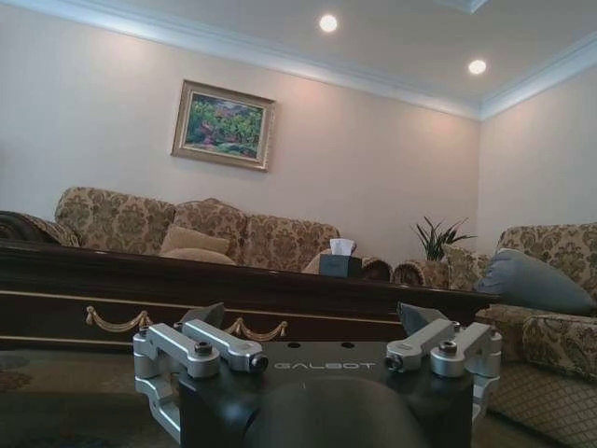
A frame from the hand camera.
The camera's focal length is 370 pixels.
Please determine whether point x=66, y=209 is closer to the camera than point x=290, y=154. yep
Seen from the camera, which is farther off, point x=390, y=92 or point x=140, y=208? point x=390, y=92
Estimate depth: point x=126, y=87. 9.7 feet
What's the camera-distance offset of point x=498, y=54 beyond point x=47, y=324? 7.6 feet
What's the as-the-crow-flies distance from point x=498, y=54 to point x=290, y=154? 6.5 feet
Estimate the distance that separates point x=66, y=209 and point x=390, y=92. 9.8 feet
